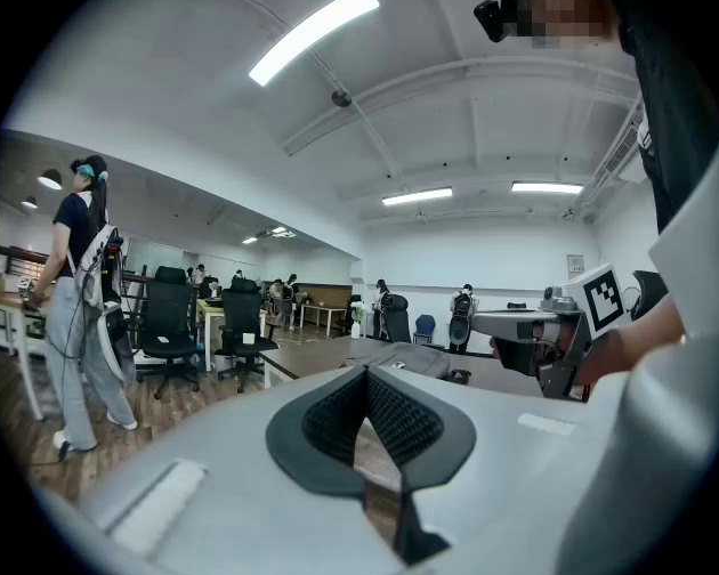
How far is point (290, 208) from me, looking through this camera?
263 centimeters
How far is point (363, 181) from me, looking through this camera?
317 centimeters
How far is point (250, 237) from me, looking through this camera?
501 centimeters
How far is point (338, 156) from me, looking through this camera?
253 centimeters
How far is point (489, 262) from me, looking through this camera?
310 centimeters
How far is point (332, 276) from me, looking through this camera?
501 centimeters
